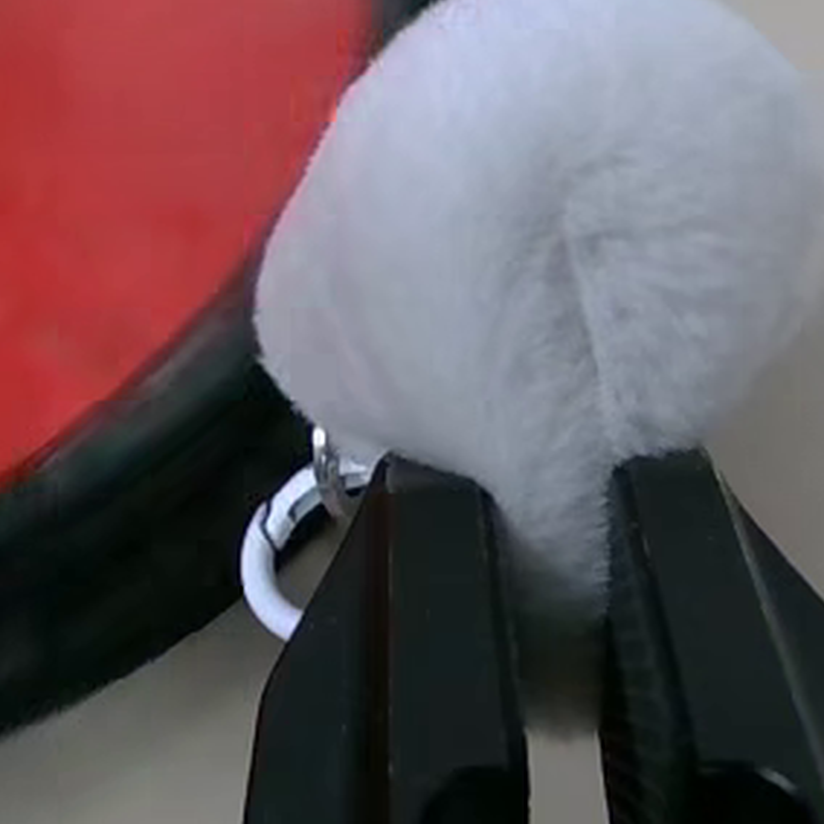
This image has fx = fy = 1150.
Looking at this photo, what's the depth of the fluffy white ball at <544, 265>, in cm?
Depth: 7.8 cm.

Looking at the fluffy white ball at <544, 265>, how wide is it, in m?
It measures about 0.036 m.

